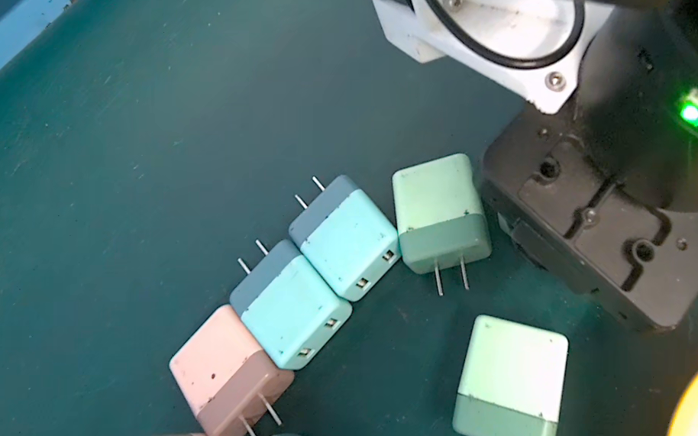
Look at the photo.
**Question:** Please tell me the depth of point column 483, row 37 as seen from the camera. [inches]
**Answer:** 5.3 inches.

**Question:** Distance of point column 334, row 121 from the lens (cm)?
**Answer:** 29.7 centimeters.

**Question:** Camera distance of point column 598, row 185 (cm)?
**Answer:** 13.5 centimeters.

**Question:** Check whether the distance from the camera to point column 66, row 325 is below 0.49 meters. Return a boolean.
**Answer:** True

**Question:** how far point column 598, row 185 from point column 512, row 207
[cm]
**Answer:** 2.5 centimeters.

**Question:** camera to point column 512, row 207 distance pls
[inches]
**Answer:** 5.5 inches.

